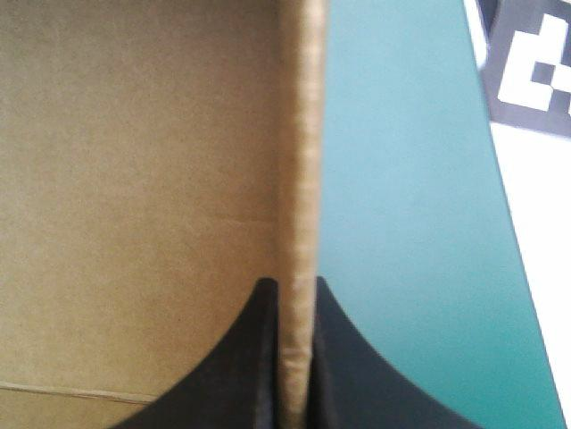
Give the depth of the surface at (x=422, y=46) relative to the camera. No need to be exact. approx. 0.29m
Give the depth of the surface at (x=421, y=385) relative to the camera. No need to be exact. approx. 0.28m
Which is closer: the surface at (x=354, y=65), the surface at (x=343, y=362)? the surface at (x=343, y=362)
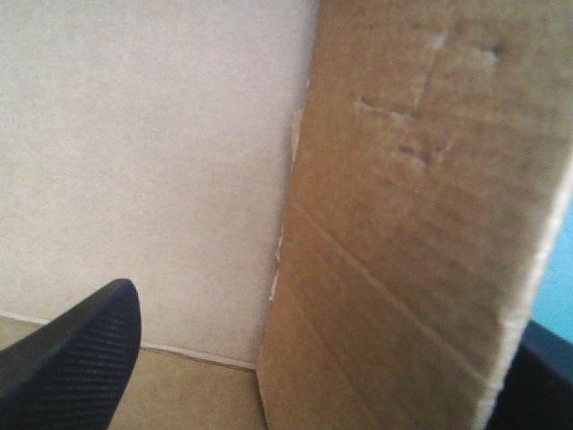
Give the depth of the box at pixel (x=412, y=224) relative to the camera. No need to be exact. approx. 0.10m
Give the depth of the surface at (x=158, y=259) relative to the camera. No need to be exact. approx. 0.19m
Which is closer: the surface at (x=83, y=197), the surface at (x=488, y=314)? the surface at (x=488, y=314)
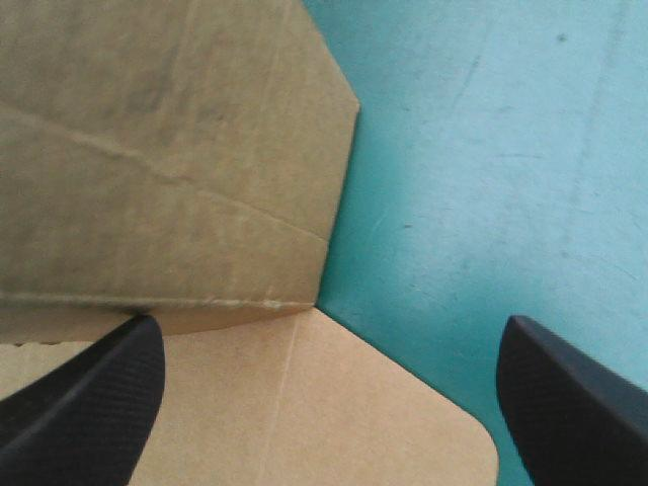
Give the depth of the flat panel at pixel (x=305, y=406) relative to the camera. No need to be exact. approx. 0.23m
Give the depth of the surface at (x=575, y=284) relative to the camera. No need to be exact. approx. 0.21m
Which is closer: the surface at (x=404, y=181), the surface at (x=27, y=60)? the surface at (x=27, y=60)
